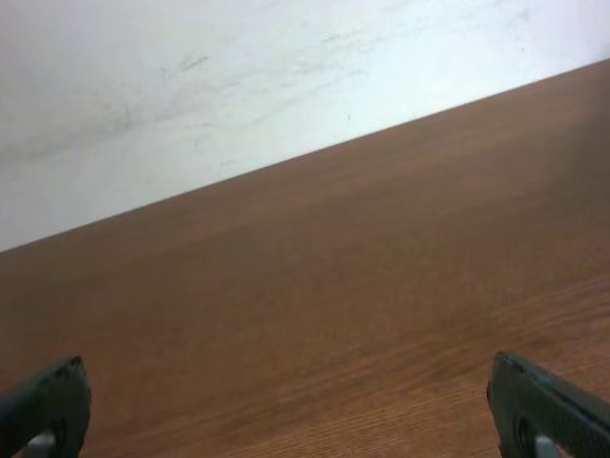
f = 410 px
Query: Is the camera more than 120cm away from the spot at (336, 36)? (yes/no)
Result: No.
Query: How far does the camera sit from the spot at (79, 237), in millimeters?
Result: Approx. 602mm.
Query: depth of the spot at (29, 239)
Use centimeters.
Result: Approx. 63.5cm.
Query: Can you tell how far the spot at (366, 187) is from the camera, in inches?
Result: Approx. 19.6in.
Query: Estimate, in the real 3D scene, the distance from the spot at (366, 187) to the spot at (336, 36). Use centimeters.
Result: Approx. 21.7cm.
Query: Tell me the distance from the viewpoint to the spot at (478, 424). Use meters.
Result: Approx. 0.242m.
